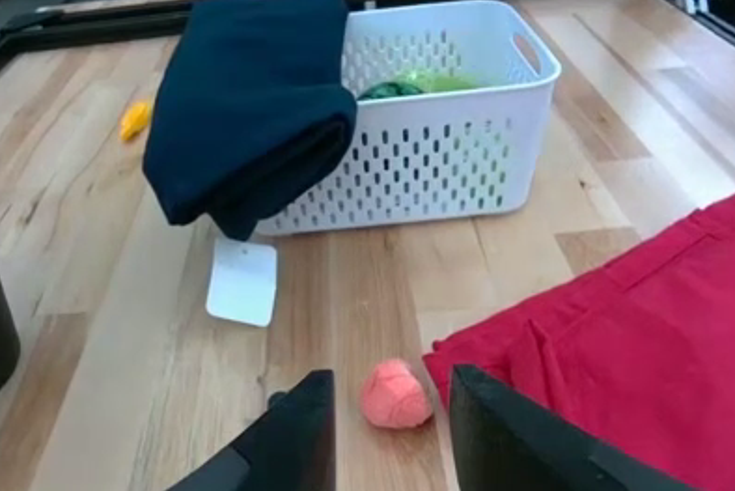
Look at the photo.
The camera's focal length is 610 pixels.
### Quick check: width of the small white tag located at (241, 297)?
~0.034 m

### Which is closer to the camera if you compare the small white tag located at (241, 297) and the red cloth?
The red cloth

